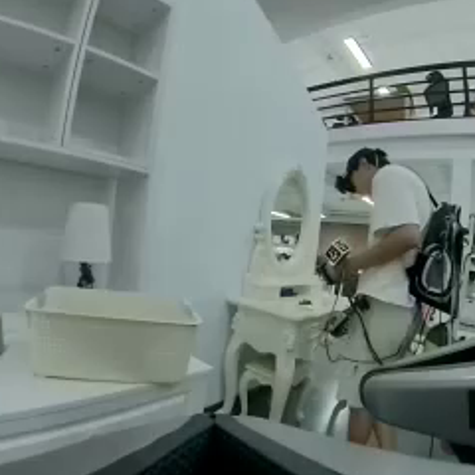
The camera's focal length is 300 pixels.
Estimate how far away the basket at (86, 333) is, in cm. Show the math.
Real size ≈ 32.3 cm
Edges: (30, 329), (192, 343)
Size in the image = √((192 - 30)² + (343 - 329)²) = 163 px
Distance = focal length · real size / size in the image = 300 · 32.3 / 163 = 59.4 cm
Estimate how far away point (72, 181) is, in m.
0.998
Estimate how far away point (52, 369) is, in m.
0.547
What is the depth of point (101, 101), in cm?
99.9
